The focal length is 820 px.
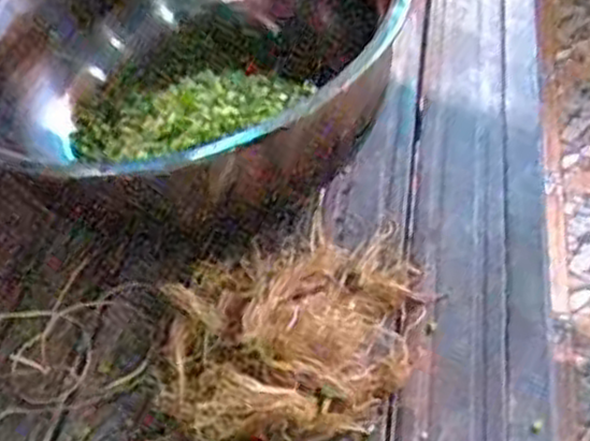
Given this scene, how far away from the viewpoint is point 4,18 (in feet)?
2.205

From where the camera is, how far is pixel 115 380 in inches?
23.35

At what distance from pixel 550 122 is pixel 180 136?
164.1 centimetres

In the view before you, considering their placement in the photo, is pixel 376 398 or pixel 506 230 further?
pixel 506 230

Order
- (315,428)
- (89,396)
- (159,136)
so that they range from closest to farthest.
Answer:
(315,428), (89,396), (159,136)

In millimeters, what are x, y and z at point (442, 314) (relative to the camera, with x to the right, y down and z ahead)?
(104, 67, 577)

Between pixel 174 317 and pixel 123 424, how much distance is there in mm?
85

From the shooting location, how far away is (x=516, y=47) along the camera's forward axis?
31.25 inches

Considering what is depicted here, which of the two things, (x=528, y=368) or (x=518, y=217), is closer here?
(x=528, y=368)

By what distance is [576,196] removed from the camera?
190.7 centimetres

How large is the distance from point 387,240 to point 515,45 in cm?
28.1

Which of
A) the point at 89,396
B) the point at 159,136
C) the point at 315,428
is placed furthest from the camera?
the point at 159,136

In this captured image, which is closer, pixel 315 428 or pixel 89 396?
pixel 315 428

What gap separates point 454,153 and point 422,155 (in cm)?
2.6

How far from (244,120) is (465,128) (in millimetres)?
198

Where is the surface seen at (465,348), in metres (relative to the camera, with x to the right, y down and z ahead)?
(0.117, 0.087, 0.558)

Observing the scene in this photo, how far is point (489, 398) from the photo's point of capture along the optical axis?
53.1 cm

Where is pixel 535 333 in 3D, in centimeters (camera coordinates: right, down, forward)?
(16.8, 7.9, 56.6)

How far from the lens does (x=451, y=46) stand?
785 mm

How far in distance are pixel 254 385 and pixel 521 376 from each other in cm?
17.7

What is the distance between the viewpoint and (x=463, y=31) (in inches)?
31.70

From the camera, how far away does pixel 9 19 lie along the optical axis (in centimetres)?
67.4

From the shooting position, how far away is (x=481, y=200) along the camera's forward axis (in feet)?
2.132
